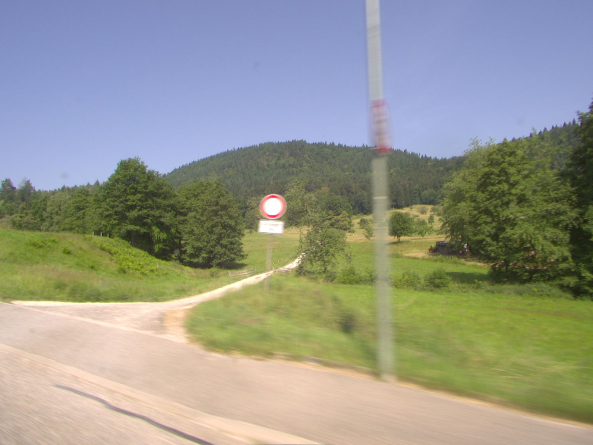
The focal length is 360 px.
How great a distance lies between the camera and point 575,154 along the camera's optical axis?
3635 cm

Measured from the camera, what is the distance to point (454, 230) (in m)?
66.2

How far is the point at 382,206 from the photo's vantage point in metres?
3.87

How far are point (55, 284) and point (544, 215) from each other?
4003 centimetres

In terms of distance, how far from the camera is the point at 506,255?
1368 inches

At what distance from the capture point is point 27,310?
7.32 metres

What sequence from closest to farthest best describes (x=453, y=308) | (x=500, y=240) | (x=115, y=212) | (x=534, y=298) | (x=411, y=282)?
(x=453, y=308), (x=534, y=298), (x=500, y=240), (x=411, y=282), (x=115, y=212)

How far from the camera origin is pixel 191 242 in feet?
242

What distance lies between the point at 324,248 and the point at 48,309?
41.7m

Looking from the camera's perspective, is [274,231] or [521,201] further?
[521,201]

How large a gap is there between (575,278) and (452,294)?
32.1 ft

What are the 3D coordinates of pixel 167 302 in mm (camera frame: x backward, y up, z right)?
(-16248, -3453, -5820)

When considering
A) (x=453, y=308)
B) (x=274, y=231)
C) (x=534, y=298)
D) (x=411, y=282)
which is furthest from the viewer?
(x=411, y=282)

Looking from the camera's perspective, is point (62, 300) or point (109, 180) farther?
point (109, 180)

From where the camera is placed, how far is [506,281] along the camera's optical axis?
1412 inches

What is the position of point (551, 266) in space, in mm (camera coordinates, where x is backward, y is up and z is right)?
(-33206, -3854, 22919)

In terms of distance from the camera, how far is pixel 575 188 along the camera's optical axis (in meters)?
34.3

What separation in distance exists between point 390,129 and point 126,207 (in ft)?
222

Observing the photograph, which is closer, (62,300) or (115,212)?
(62,300)

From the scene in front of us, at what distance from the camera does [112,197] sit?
66139 millimetres

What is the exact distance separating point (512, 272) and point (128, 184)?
199ft

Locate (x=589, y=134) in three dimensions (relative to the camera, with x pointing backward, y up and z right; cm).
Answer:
(-3226, 730, 2543)

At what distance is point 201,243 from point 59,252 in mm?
48998
